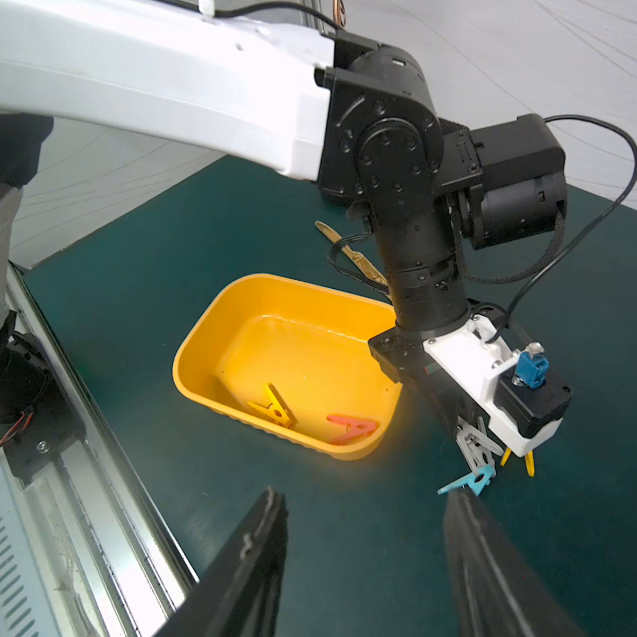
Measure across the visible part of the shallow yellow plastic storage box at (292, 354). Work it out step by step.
Real span ≈ 25.6 cm
Edges: (199, 319), (399, 395)
Span in pixels = √((399 - 199)² + (395 - 319)²) = 214 px
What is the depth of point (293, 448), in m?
0.390
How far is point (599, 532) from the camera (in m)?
0.325
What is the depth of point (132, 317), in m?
0.518
